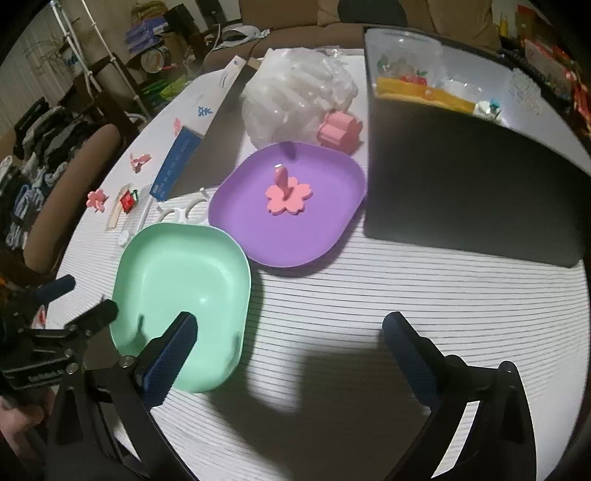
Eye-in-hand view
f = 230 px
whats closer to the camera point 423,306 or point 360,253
point 423,306
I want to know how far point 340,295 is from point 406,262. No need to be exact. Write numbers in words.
six centimetres
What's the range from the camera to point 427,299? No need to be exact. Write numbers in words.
fourteen centimetres
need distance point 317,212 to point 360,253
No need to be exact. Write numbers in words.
five centimetres
